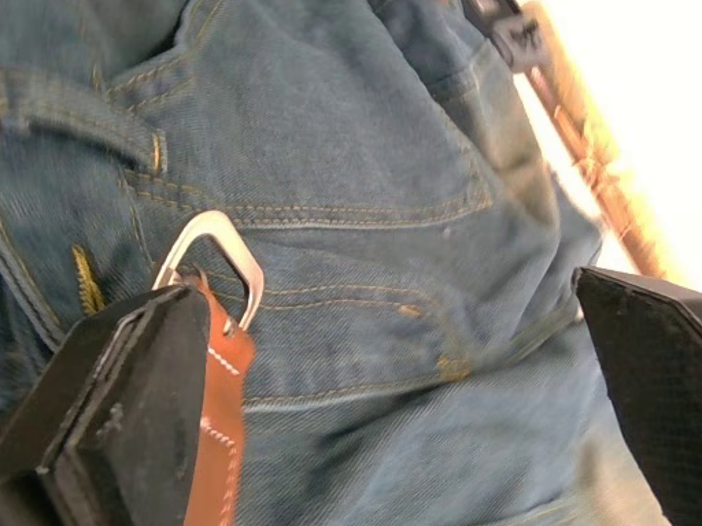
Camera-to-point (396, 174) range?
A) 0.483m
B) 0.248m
B) 0.248m
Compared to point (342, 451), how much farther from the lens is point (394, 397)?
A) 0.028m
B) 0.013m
A) 0.028m
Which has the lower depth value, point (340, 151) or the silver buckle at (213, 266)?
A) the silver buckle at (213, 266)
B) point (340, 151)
A) the silver buckle at (213, 266)
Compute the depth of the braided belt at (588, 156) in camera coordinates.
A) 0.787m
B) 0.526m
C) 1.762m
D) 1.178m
B) 0.526m
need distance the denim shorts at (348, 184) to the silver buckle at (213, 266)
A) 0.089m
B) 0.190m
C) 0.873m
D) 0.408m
A) 0.089m
